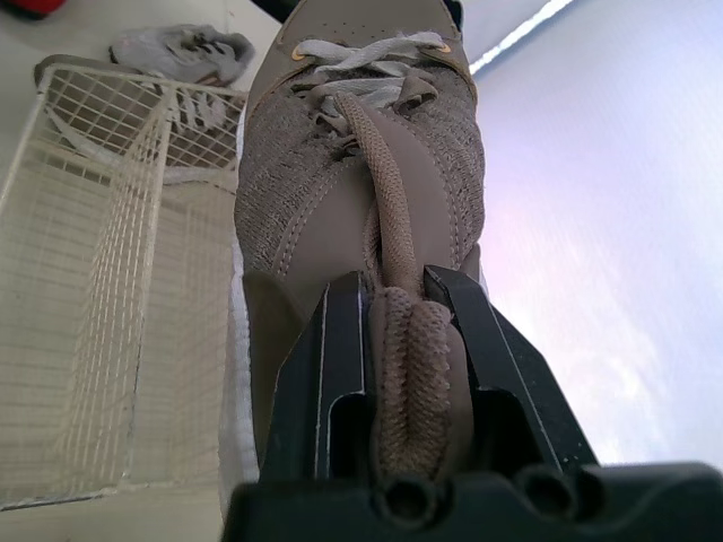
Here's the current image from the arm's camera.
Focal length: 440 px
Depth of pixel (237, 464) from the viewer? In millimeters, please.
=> Roughly 93 mm.
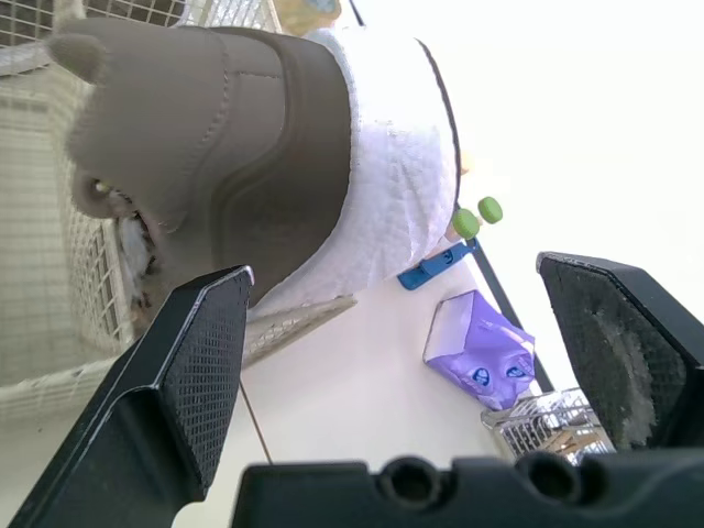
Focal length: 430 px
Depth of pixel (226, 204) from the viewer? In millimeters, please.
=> Roughly 106 mm.
